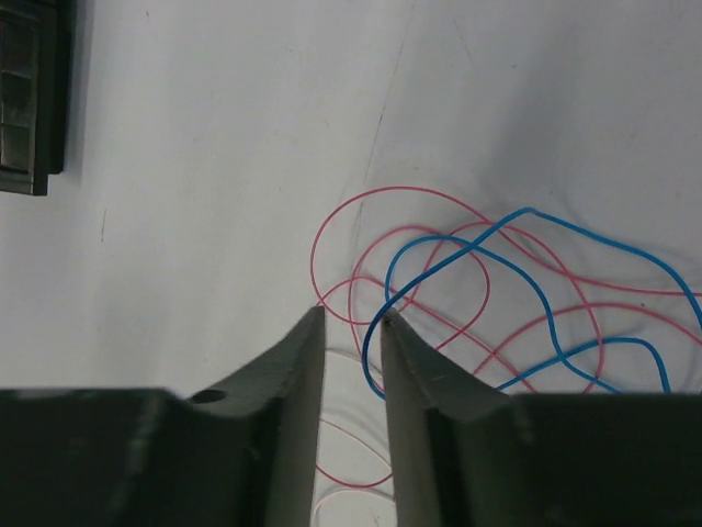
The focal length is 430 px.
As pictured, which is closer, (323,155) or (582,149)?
(582,149)

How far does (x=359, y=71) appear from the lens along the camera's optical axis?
0.653 feet

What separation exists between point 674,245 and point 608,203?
0.085 ft

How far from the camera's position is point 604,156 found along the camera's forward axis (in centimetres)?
15.7

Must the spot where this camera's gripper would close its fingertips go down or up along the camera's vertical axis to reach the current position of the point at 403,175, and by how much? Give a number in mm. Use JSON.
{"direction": "up", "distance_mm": 58}

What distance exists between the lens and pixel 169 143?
266 mm

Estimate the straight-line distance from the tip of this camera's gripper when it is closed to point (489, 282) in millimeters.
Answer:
68

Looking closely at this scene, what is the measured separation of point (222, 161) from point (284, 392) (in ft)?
0.655

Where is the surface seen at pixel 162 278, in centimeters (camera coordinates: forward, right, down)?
(28.7, -13.0, 0.8)

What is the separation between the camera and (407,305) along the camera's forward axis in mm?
204

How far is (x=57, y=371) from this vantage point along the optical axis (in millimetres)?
373

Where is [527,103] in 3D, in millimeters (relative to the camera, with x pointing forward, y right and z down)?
(167, 67, -64)

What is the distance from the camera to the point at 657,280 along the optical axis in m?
0.154

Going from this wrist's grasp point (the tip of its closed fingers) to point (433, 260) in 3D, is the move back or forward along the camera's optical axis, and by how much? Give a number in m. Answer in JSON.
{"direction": "forward", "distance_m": 0.045}

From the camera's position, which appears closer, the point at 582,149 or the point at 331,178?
the point at 582,149

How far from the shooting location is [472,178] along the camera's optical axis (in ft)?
0.594

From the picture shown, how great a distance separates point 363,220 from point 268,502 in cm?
15.5

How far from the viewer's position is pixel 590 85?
156mm

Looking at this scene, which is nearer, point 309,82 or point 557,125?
point 557,125

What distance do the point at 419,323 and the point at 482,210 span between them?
5.9 cm

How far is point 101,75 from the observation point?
28.9 centimetres

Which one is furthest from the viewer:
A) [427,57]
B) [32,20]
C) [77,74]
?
[77,74]

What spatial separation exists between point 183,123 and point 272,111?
0.068m

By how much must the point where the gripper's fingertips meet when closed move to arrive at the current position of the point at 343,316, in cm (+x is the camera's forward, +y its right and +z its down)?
(7.2, -0.5, 0.9)

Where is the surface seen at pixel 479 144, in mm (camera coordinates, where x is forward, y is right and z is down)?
(178, 51, -51)

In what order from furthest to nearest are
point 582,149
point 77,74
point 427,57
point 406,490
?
1. point 77,74
2. point 427,57
3. point 582,149
4. point 406,490

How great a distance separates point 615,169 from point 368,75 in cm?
11.2
